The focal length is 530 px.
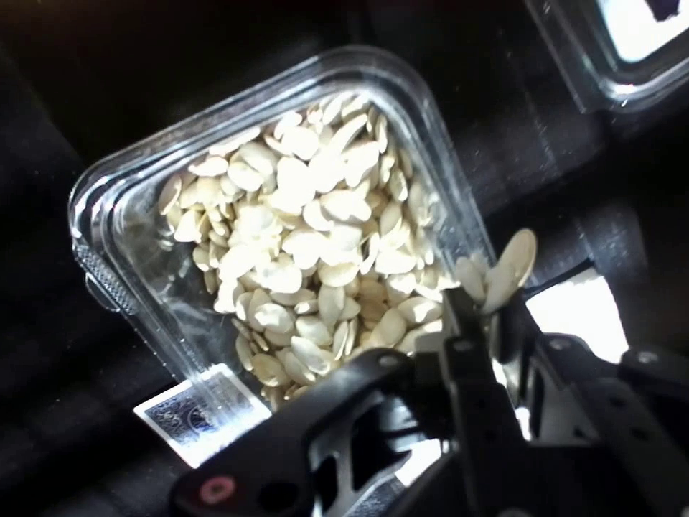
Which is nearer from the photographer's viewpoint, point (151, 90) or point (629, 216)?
point (151, 90)

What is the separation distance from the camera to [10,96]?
24.6 cm

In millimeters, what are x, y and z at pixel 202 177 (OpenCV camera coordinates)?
(-62, -36, 239)

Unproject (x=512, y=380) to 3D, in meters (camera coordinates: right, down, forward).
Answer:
(0.047, 0.034, 0.143)

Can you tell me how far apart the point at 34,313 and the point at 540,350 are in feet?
0.90

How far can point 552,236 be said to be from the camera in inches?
11.13

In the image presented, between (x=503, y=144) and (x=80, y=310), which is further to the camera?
(x=80, y=310)

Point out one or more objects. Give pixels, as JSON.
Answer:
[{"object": "clear plastic container", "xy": [462, 194]}]

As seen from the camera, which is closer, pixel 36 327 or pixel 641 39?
pixel 641 39

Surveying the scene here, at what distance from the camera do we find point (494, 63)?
0.792 feet

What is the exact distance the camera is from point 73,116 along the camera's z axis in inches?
9.85

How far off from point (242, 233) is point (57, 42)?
0.361 feet

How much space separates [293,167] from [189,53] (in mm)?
67

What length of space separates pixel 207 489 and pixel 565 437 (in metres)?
0.07

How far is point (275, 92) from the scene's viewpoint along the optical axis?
9.05 inches

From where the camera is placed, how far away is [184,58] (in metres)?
0.24

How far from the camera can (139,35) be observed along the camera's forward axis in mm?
235

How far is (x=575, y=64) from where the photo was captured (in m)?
0.24
